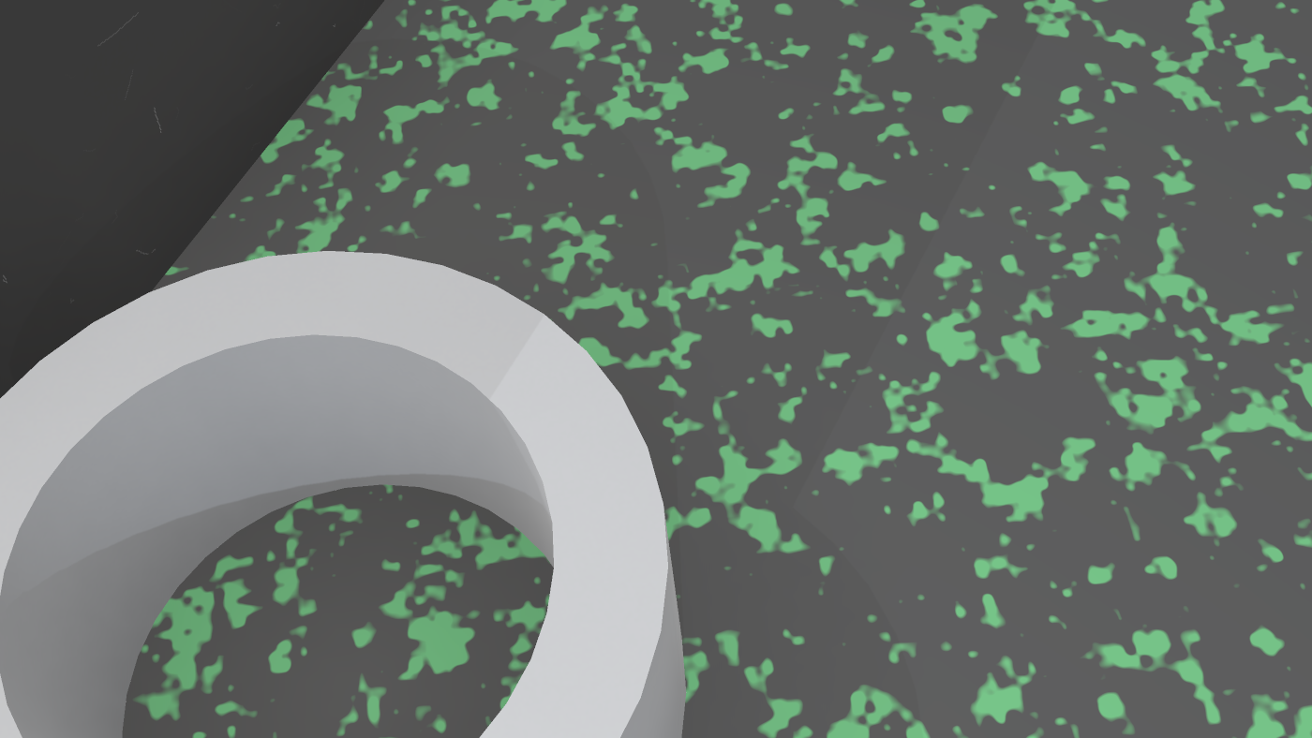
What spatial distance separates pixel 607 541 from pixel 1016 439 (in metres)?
0.09

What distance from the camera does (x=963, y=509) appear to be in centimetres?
26.5

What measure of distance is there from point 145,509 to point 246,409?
0.074 ft

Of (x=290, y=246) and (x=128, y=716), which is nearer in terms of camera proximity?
(x=128, y=716)

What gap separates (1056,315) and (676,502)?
7.7 cm

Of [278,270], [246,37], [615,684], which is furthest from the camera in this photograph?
[246,37]

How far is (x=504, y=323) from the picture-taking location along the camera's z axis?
233mm

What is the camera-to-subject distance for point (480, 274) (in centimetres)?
29.7

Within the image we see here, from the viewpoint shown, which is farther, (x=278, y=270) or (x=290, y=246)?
(x=290, y=246)

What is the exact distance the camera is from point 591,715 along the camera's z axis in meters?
0.20

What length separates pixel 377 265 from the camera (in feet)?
0.79

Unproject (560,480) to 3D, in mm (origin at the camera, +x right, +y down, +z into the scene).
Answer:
(-13, 15, 218)

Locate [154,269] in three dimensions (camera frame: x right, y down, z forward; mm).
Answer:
(-95, -19, 298)

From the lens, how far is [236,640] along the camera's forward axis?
0.26 meters

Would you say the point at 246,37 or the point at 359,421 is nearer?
the point at 359,421

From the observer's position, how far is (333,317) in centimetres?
23.5

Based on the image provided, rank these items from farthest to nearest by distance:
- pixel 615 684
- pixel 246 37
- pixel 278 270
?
pixel 246 37, pixel 278 270, pixel 615 684

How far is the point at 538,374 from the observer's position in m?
0.23

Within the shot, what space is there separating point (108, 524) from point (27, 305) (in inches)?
2.00

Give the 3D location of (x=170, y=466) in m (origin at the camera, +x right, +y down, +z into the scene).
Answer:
(-0.076, 0.015, 0.247)

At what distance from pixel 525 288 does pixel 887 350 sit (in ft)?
0.22

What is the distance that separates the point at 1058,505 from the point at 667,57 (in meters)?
0.12

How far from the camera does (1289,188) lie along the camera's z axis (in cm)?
29.5
